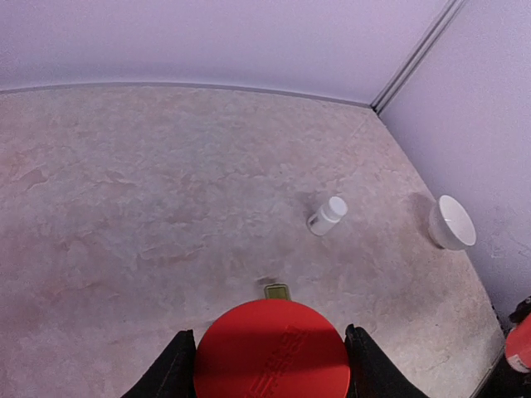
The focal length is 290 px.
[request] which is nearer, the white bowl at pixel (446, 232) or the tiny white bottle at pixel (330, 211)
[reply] Looks like the tiny white bottle.
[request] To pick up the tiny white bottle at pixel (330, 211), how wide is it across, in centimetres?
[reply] About 3.1 centimetres, judging by the image.
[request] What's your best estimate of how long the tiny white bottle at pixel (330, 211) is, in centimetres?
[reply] That's around 6.4 centimetres.
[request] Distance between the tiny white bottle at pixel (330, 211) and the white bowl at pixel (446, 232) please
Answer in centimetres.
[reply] Roughly 27.0 centimetres.
